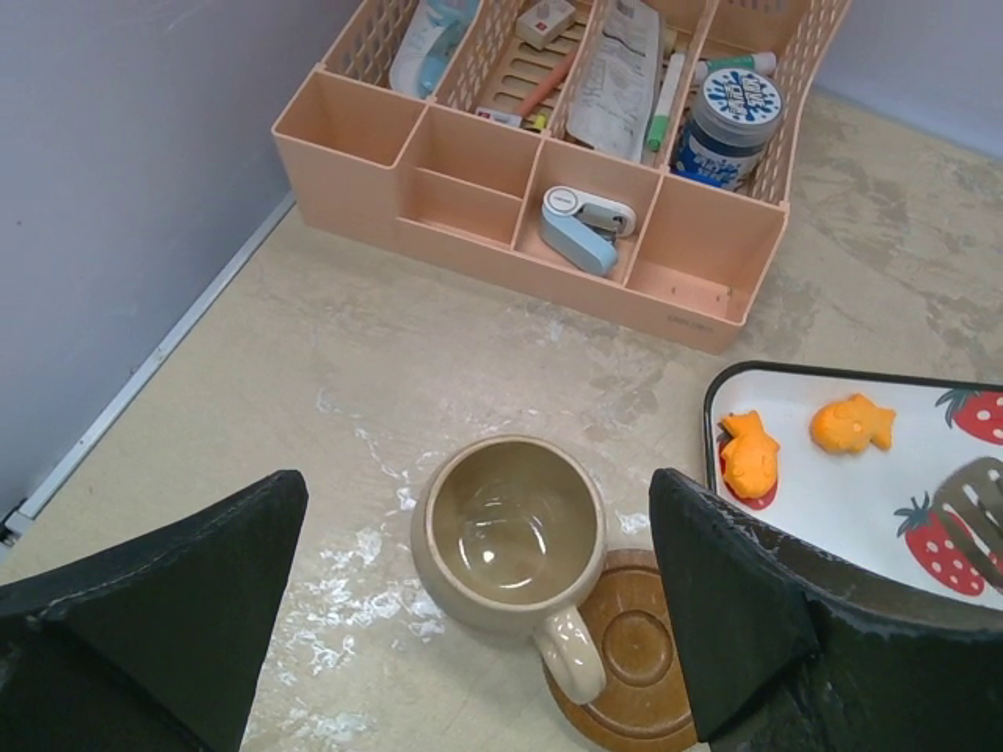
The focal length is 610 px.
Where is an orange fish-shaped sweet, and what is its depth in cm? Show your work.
Position in the image: (748, 455)
Opposite edges: (720, 458), (778, 458)
Span in the image = 778 − 720 = 58 px
Actual span ≈ 3.7 cm
Distance from the camera = focal length × actual span ÷ span in the image = 610 × 3.7 ÷ 58 = 38.9 cm
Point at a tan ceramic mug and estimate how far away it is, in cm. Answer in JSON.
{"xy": [508, 535], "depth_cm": 36.1}
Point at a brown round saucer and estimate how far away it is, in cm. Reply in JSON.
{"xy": [619, 665], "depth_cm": 34.0}
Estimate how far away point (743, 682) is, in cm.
9.1
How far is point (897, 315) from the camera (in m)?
0.46
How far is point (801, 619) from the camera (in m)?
0.07
